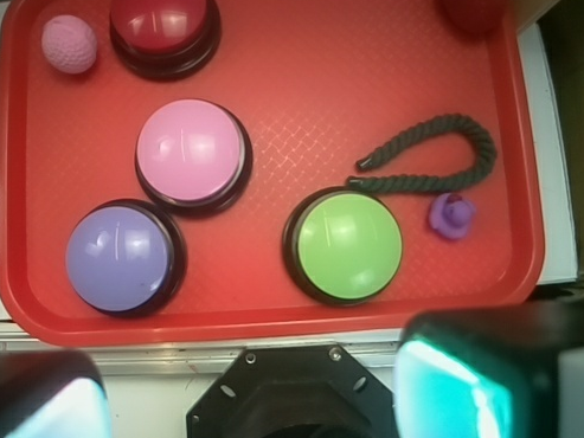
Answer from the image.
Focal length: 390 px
Operator: Is pixel x=7, y=256 further away from the camera than pixel x=553, y=213?
Robot: nope
Operator: Please report the distance between the lens and the red button at x=164, y=18. (in centimeters)
Robot: 27.1 centimetres
Operator: So how far is pixel x=102, y=192 from the red button at x=164, y=18 (centimeters)?
Robot: 13.5 centimetres
Operator: Along the viewing direction, how far away is pixel x=283, y=55 (centimeters)?
Robot: 31.1 centimetres
Operator: From the camera's point of view, is pixel x=348, y=108 or pixel x=365, y=236 farther away?
Robot: pixel x=348, y=108
Operator: How far is pixel x=283, y=55 to pixel x=348, y=108 (centimeters)?
Robot: 6.7 centimetres
Operator: What distance separates pixel x=102, y=192 from the camera (centimeters)?
Robot: 28.5 centimetres
